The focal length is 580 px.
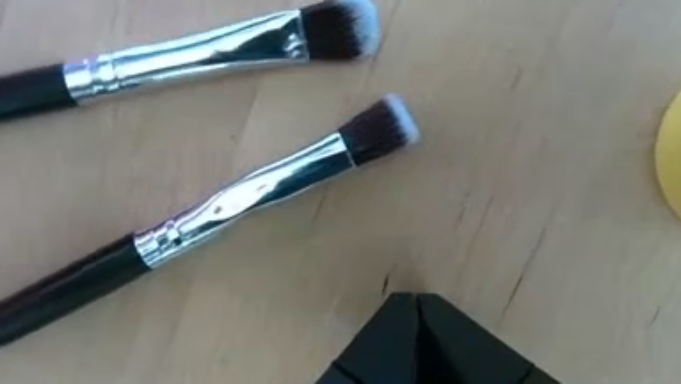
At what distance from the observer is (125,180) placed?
10.2cm

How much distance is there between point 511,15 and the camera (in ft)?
0.32

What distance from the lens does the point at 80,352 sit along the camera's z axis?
0.11 meters

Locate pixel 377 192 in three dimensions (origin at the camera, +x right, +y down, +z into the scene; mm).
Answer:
(7, 0, 101)

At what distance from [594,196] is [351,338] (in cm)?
5.0

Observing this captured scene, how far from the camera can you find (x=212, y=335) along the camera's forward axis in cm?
10.5

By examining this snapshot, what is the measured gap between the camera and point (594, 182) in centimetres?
9.9

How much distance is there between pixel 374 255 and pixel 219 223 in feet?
0.09

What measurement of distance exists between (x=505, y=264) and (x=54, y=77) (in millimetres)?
84

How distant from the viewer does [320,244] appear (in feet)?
0.34

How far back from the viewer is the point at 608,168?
0.10m

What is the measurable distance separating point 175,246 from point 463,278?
0.05 m

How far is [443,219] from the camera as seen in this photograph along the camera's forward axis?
0.10m

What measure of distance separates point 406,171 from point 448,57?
0.80 inches

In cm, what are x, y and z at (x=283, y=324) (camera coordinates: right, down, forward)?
(-1.0, 2.4, 10.4)

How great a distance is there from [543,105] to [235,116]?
5.3 cm

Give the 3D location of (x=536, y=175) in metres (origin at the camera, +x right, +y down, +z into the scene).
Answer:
(0.034, -0.003, 0.099)

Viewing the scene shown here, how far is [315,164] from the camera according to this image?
9.9 cm
